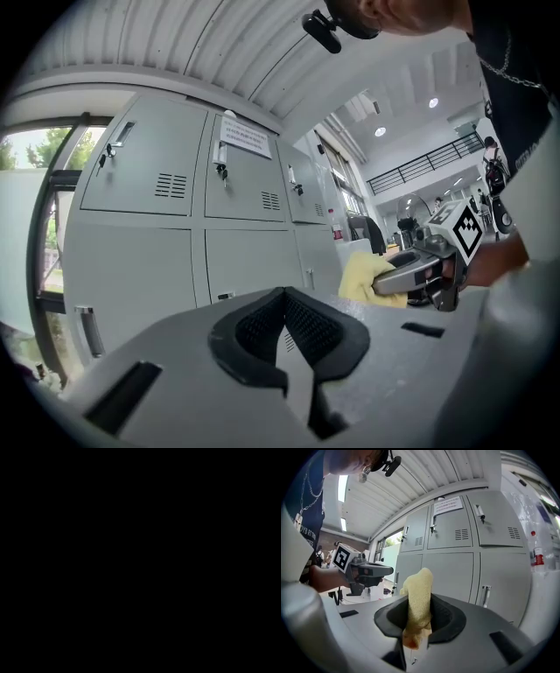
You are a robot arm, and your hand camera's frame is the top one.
(1) Distance between the locker doors at column 245, row 254 and point column 325, row 196 please
A rough figure will do.
Solution: ~68 cm
(2) how about the locker doors at column 245, row 254, is it farther than 80 cm from the camera
Solution: no
(3) Which one is closer up, the cloth at column 362, row 277 or point column 325, row 196?
Solution: the cloth at column 362, row 277
(4) Estimate the distance that separates the cloth at column 362, row 277 and point column 371, row 178. A rough figure will do.
Solution: ~668 cm
(5) How far does the camera sit from point column 275, row 330? A rough figure will do.
Solution: ~8 cm
